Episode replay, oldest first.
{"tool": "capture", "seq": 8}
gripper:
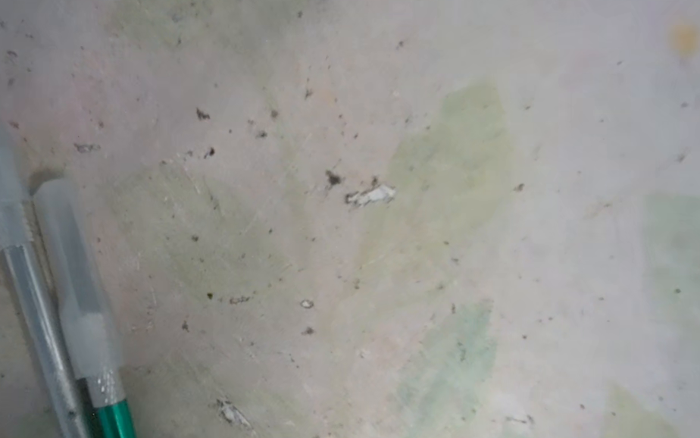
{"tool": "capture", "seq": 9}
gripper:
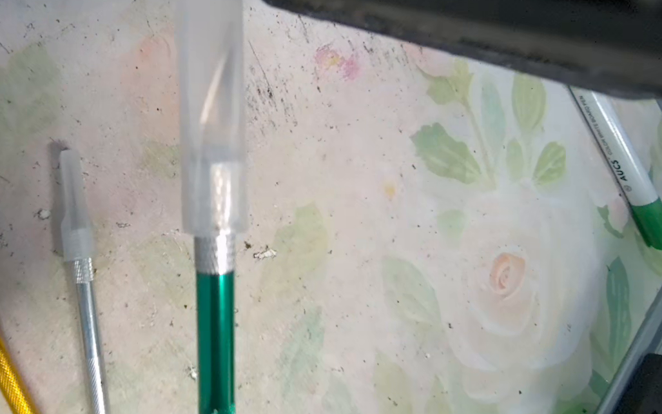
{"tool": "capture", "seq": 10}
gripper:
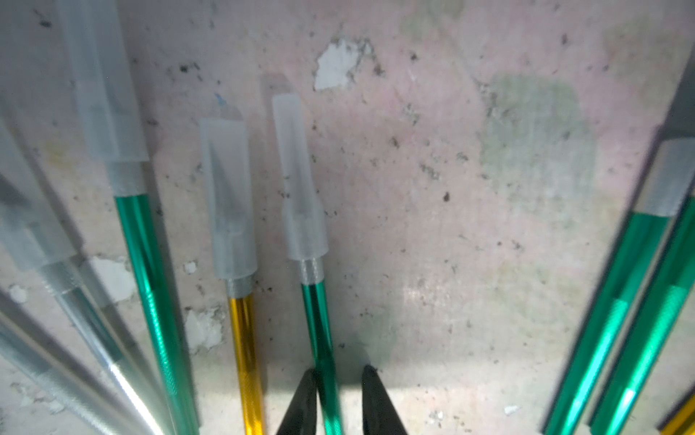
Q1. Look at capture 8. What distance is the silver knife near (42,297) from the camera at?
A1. 4.0 inches

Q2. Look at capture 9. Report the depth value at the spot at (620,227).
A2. 14.1 inches

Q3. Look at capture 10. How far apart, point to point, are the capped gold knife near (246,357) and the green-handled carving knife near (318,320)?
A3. 1.0 inches

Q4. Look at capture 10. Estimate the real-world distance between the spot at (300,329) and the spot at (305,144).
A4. 2.3 inches

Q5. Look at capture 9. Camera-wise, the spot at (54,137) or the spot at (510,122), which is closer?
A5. the spot at (54,137)

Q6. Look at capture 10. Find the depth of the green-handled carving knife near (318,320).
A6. 3.3 inches

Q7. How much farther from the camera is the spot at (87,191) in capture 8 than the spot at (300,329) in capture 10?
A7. 0.8 inches

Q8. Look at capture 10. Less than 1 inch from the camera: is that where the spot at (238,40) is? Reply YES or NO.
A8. NO

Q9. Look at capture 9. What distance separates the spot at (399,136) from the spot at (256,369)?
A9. 5.4 inches

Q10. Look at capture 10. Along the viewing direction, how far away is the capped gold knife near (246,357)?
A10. 3.2 inches

